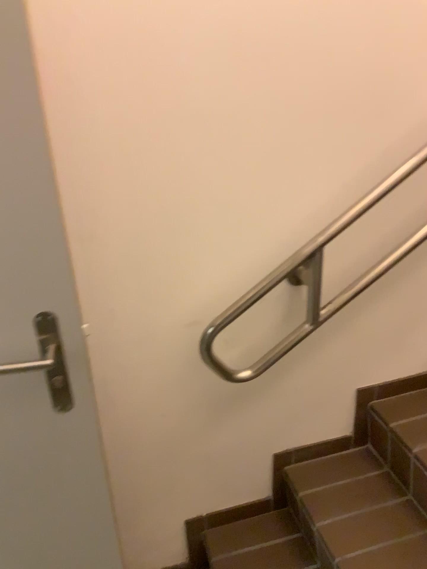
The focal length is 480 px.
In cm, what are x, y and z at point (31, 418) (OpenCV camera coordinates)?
(-37, 29, 98)

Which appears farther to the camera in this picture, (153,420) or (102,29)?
(153,420)

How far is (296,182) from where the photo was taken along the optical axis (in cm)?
112

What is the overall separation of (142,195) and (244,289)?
348 mm

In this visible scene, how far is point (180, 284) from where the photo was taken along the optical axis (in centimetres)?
114

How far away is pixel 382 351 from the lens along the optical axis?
142 centimetres

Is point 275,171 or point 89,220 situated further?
point 275,171

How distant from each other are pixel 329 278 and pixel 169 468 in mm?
699

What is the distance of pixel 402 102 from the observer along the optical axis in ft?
3.67

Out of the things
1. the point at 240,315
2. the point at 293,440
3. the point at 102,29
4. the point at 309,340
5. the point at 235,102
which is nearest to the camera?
the point at 102,29

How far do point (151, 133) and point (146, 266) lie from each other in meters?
0.30

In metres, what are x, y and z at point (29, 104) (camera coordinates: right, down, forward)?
(-0.29, -0.27, 0.74)

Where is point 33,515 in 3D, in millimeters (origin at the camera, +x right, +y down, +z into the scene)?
(-399, 529, 1062)

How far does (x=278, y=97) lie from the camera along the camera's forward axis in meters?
1.03

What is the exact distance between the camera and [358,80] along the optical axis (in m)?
1.07

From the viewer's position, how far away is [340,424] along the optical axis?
149 cm

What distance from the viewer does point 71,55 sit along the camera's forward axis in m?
0.89

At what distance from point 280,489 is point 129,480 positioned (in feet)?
1.51

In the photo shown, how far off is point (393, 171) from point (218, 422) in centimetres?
80

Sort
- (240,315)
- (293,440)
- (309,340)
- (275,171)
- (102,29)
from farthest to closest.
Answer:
(293,440)
(309,340)
(240,315)
(275,171)
(102,29)

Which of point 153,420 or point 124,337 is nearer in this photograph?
point 124,337

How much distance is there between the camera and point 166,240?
1.09m

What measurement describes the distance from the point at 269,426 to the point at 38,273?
0.85 meters
